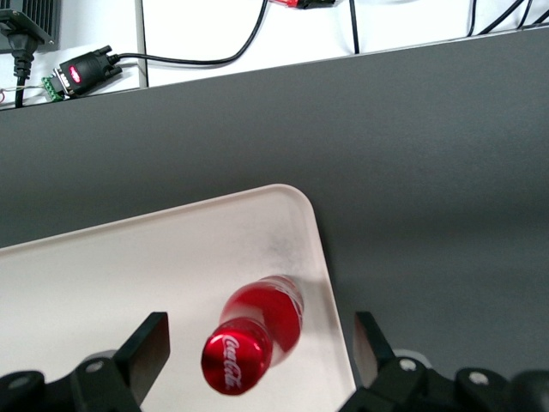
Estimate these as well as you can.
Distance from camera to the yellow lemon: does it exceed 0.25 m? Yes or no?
This photo doesn't show any yellow lemon.

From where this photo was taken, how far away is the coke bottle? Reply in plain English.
From the lens, the coke bottle is about 0.139 m away.

